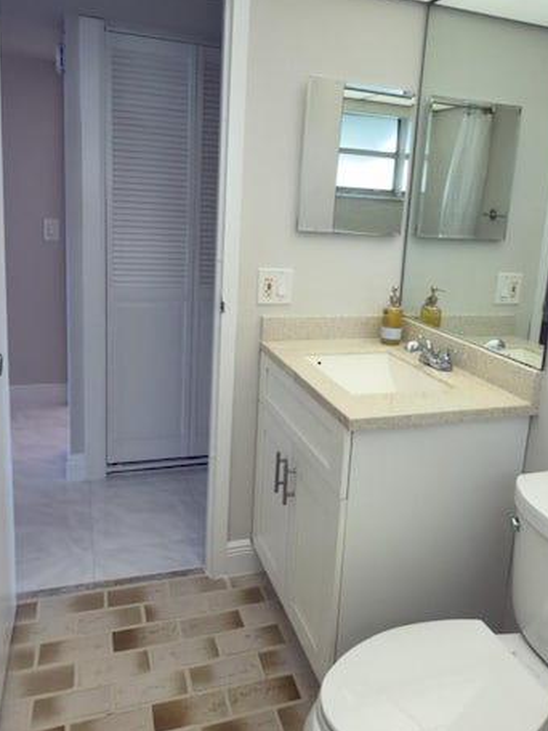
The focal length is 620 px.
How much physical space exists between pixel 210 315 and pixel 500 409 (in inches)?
69.8

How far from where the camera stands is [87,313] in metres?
2.83

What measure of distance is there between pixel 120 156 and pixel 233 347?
118 centimetres

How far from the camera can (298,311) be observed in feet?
7.04

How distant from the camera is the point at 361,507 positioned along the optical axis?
1516mm

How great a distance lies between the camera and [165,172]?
2800mm

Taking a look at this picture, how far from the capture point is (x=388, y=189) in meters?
2.12

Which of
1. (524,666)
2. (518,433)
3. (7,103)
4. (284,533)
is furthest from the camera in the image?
(7,103)

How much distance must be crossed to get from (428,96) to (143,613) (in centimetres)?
197

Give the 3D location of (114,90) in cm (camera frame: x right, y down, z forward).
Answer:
(-68, -119, 263)

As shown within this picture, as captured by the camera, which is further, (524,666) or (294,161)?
(294,161)

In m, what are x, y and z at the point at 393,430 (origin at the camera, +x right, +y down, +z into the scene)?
(0.29, 0.15, 1.48)

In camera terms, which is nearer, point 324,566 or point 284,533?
point 324,566

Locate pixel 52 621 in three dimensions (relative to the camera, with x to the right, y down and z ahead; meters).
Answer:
(-0.70, 0.80, 2.08)

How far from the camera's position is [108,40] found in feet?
8.43

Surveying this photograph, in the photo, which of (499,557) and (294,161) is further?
(294,161)

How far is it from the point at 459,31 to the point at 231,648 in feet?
6.76

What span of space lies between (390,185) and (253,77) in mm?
590

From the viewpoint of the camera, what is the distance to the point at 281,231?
2.06 m

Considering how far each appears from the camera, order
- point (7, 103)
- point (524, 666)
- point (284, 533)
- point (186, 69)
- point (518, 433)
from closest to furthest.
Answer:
point (524, 666) → point (518, 433) → point (284, 533) → point (186, 69) → point (7, 103)

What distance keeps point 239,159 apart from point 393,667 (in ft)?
4.81

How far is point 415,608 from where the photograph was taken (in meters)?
1.66

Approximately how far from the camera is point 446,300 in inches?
80.3
